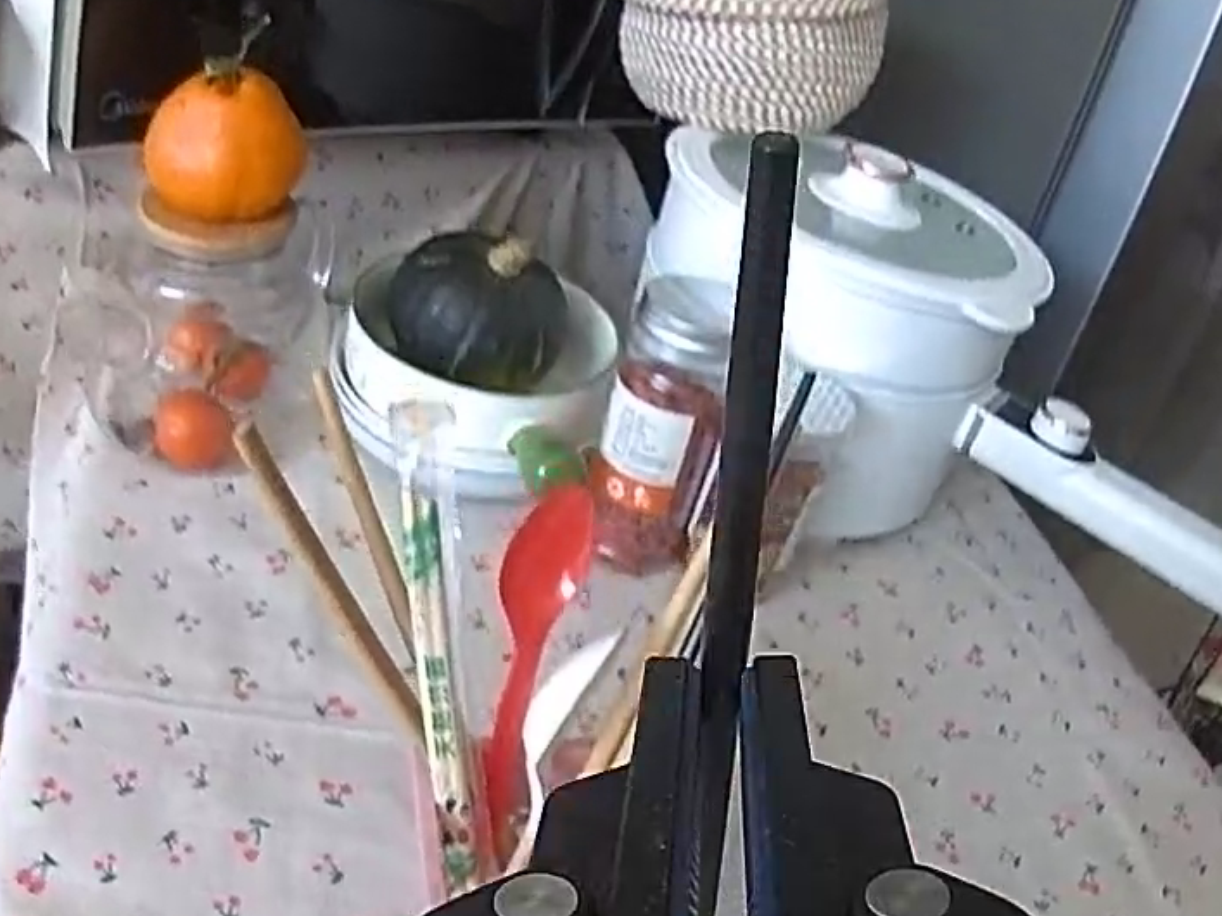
Prompt: the squash at pixel (481, 317), width
[A] 213 mm
[B] 47 mm
[C] 100 mm
Response: C

Prompt: The long handle at pixel (251, 441) to the squash at pixel (481, 317), how far?
[A] 506 mm
[B] 856 mm
[C] 300 mm
Response: C

Prompt: The red spoon or the squash at pixel (481, 317): which one is farther away from the camera?
[A] the red spoon
[B] the squash
Response: B

